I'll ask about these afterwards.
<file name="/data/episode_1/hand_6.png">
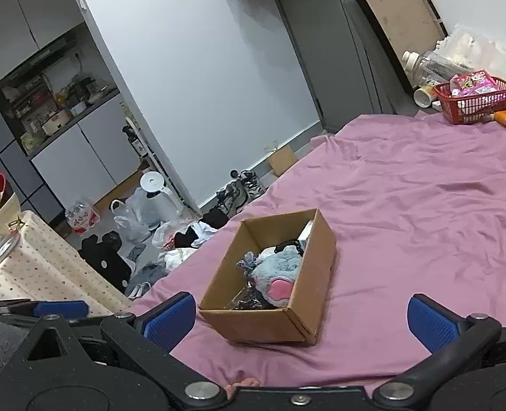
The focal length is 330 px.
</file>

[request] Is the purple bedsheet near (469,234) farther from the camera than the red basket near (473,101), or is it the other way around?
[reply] red basket
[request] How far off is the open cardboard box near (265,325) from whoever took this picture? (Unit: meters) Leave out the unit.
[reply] 0.412
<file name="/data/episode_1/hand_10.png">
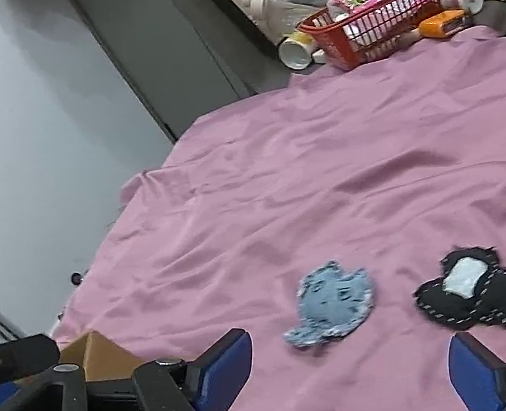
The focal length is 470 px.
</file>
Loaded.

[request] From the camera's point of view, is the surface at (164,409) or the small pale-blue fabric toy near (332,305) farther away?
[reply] small pale-blue fabric toy near (332,305)
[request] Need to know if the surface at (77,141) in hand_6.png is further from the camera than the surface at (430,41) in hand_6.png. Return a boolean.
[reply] True
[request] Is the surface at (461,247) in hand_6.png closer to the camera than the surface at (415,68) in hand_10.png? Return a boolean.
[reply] True
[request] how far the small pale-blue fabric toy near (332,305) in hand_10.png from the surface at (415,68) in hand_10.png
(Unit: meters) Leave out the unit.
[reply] 0.303
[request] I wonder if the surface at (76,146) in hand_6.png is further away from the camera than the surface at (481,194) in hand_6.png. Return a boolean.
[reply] True
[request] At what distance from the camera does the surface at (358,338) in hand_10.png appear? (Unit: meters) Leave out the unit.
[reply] 0.281
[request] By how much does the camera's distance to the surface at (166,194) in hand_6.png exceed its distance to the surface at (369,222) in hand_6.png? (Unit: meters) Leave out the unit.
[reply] 1.041
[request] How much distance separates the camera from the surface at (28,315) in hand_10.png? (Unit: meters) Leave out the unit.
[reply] 1.353
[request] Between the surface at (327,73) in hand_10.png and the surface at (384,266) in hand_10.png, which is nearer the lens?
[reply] surface at (384,266) in hand_10.png
